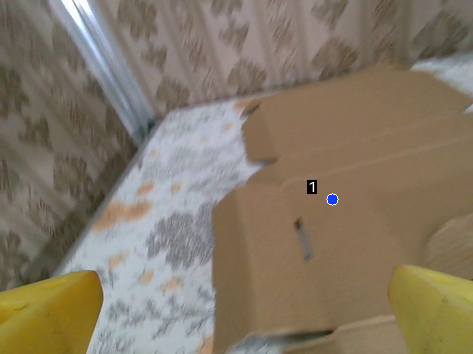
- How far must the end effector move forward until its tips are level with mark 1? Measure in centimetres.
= 14.5
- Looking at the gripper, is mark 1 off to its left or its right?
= right
